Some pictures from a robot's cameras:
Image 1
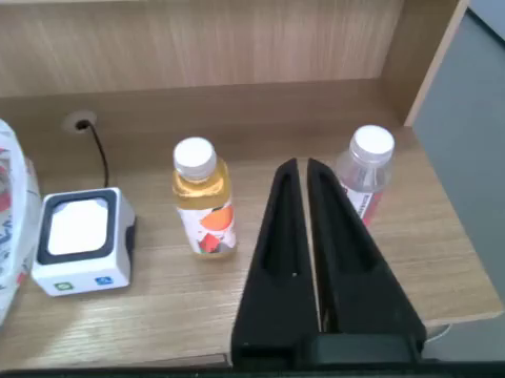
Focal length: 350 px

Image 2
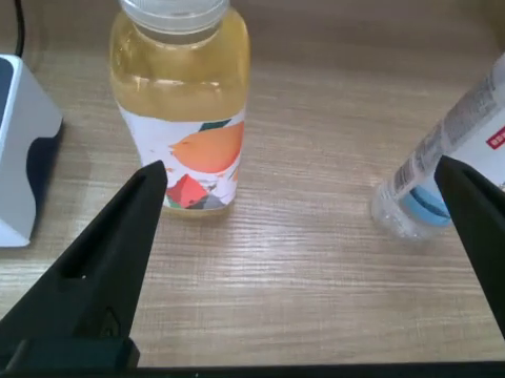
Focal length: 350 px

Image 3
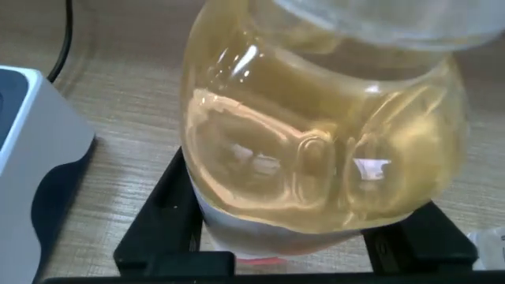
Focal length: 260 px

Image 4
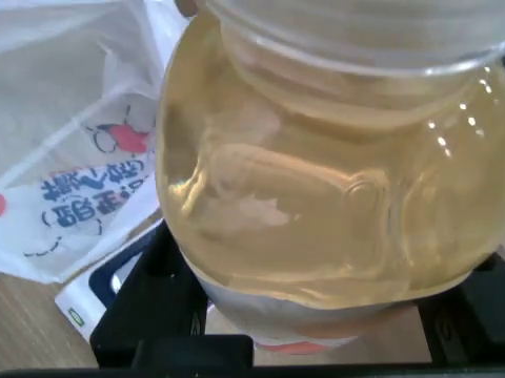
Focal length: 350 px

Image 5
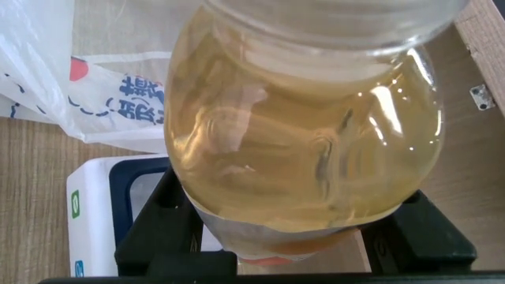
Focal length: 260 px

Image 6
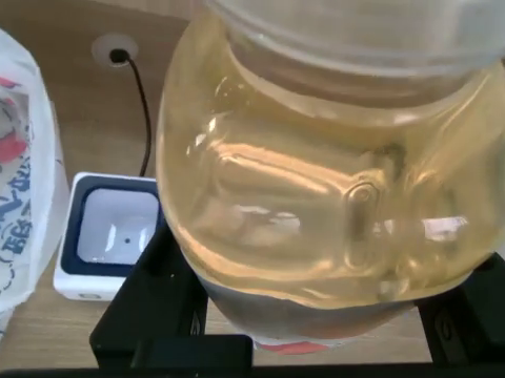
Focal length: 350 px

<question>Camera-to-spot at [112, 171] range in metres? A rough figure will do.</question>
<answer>0.43</answer>
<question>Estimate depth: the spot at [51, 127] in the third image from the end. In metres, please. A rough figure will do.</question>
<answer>0.36</answer>
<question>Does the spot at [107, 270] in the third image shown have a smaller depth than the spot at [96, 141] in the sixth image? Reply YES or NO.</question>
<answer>YES.</answer>
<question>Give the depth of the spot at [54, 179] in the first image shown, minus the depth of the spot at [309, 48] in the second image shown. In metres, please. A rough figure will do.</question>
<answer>0.18</answer>
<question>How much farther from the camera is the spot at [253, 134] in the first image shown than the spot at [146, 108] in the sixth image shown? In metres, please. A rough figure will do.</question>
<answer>0.15</answer>
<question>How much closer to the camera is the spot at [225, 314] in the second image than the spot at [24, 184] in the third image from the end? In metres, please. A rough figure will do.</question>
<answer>0.06</answer>
